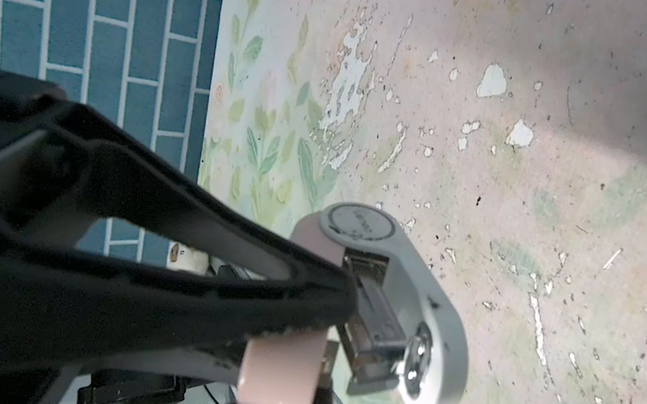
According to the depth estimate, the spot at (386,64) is 33cm from the camera.
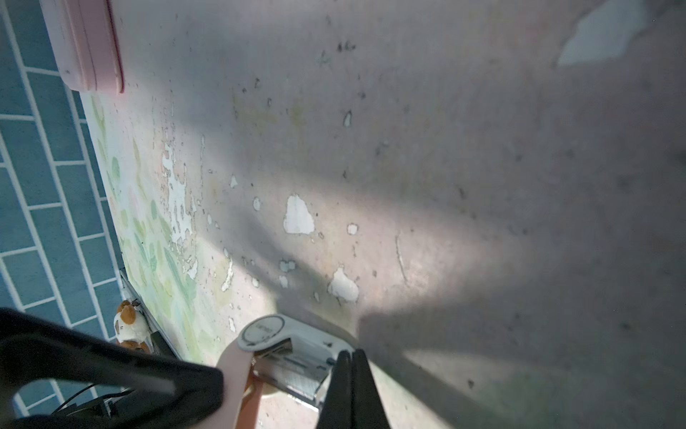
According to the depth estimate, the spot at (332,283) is 10cm from the camera.
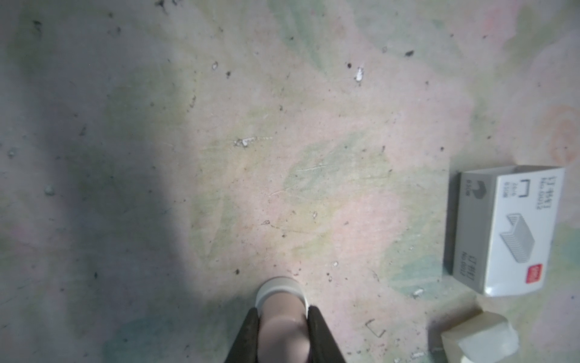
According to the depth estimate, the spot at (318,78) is 9cm from the camera.
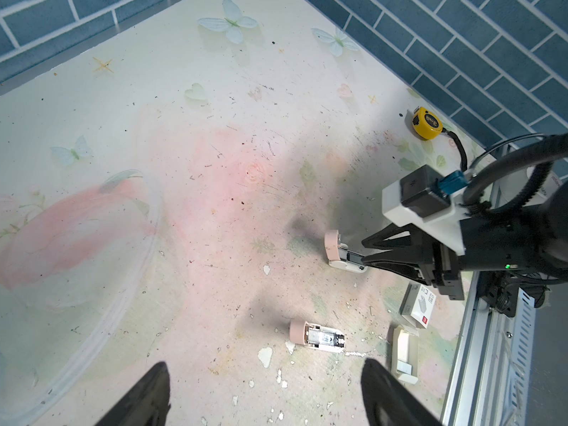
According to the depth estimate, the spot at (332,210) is 40cm from the camera.
